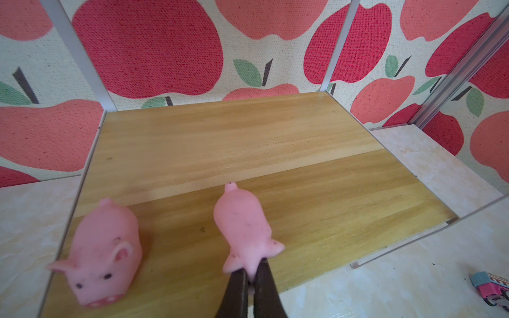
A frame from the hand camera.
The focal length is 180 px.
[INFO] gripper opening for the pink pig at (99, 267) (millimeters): 37
